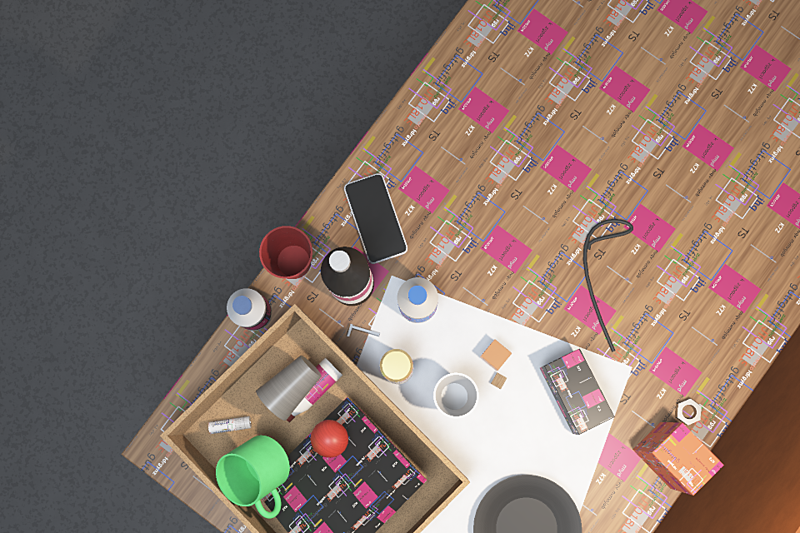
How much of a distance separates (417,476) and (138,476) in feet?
4.147

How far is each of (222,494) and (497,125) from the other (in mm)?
783

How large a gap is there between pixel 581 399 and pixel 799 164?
22.63 inches

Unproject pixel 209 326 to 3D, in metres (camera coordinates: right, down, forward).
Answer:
(-0.486, 0.154, 2.864)

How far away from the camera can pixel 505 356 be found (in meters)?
1.882

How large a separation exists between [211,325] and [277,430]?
1.003 m

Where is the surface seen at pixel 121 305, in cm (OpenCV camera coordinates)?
(-71.4, 9.9, 287.6)

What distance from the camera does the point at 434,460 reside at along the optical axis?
6.220ft

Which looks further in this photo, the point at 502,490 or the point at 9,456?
the point at 9,456

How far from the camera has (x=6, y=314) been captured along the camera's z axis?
2879 mm

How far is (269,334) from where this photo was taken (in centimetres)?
181.2

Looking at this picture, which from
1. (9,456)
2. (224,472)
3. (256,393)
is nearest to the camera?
(224,472)

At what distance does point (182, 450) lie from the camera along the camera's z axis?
1.805 m

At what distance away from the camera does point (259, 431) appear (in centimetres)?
190.8

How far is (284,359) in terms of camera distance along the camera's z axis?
6.310ft

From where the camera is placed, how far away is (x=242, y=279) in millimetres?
2878

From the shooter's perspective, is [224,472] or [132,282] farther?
[132,282]
